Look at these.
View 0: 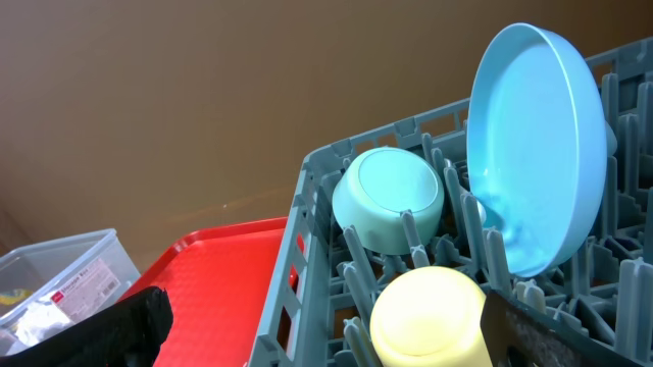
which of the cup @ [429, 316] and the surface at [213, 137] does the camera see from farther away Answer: the surface at [213, 137]
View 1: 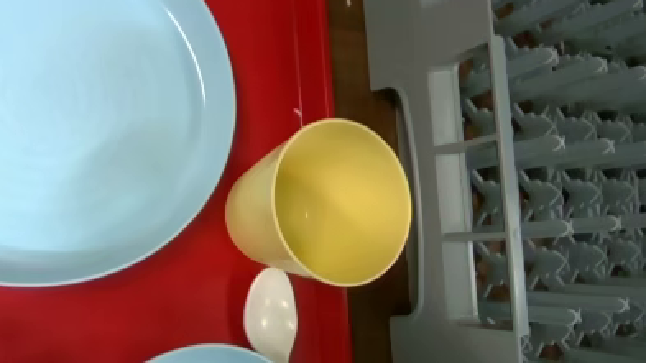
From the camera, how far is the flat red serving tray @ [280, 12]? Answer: 334 millimetres
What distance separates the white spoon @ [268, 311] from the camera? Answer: 295 millimetres
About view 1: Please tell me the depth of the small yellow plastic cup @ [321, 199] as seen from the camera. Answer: 304 millimetres
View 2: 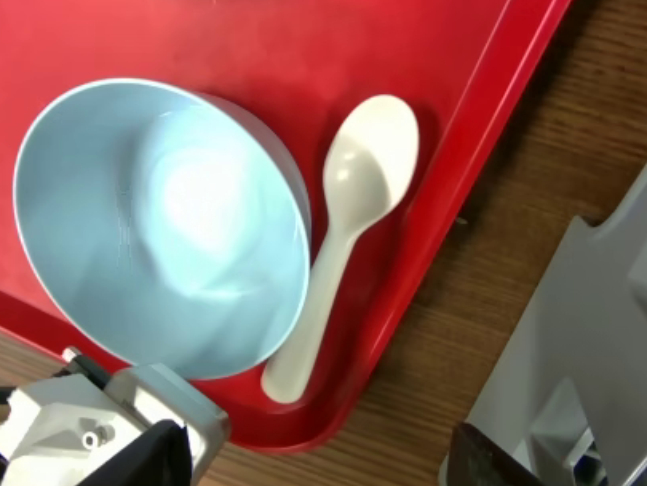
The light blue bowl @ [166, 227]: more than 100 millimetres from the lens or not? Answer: yes
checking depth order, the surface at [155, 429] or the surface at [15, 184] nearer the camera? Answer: the surface at [155, 429]
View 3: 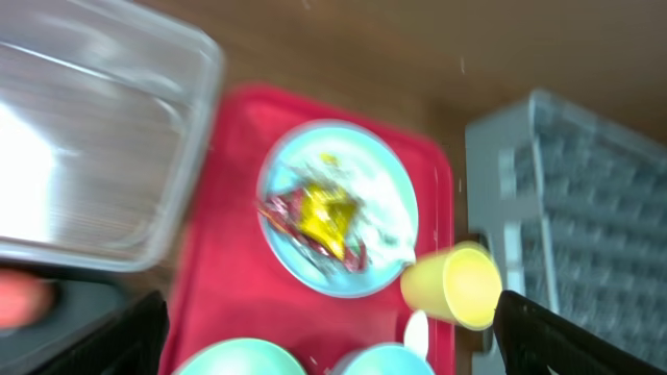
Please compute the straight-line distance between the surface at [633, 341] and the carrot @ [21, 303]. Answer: 609 millimetres
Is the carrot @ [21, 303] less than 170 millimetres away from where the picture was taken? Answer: no
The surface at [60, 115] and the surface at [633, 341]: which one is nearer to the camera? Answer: the surface at [60, 115]
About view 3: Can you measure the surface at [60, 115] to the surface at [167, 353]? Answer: 223 millimetres
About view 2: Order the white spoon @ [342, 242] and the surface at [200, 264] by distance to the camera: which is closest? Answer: the white spoon @ [342, 242]
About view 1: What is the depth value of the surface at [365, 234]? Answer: 278 millimetres
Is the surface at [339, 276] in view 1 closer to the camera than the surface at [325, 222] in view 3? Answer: yes
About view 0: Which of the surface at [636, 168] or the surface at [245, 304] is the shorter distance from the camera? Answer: the surface at [636, 168]
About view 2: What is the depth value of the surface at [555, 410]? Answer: 172 millimetres
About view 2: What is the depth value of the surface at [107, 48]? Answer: 211 millimetres
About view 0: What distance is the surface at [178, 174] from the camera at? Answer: 702 millimetres
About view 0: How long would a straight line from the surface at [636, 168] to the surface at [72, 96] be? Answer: 873 millimetres
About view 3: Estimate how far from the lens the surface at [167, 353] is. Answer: 275 millimetres
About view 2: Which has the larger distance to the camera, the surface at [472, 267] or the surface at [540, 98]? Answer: the surface at [472, 267]
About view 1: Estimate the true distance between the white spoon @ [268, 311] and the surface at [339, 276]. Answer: 60 millimetres
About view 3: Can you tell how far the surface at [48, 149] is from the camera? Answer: 280 millimetres
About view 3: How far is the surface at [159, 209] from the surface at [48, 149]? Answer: 100 millimetres
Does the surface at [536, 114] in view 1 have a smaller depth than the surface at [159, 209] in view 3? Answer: no
